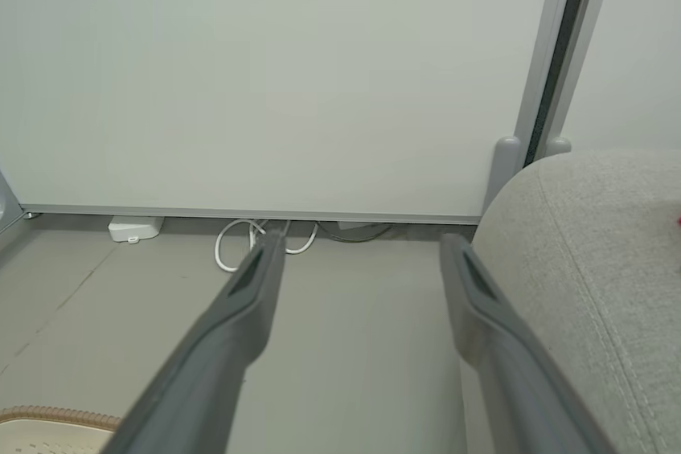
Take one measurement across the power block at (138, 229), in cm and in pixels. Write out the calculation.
Real size ≈ 9.6 cm
Edges: (108, 229), (159, 230)
Apparent size = √((159 - 108)² + (230 - 229)²) = 51 px
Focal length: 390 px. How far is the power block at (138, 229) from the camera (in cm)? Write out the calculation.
Distance from the camera = focal length × real size / apparent size = 390 × 9.6 / 51 = 73.4 cm
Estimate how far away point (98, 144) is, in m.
0.672
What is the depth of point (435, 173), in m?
0.679
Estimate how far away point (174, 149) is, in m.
0.673
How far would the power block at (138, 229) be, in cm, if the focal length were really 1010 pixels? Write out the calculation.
Distance from the camera = focal length × real size / apparent size = 1010 × 9.6 / 51 = 190.1 cm
